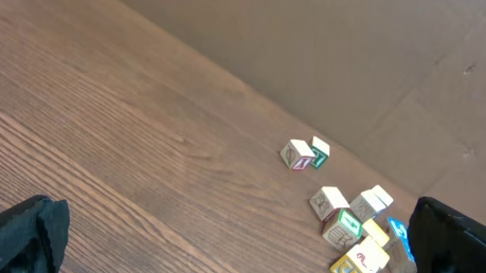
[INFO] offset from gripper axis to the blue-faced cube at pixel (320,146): right 139 millimeters / down 219 millimeters
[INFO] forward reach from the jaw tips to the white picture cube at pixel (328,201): 243 millimeters
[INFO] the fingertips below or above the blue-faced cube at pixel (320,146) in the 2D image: below
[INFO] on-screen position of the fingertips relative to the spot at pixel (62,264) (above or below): above
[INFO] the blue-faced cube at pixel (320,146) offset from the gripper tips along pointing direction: 350 millimeters
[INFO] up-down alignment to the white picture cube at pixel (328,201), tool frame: down 224 millimeters
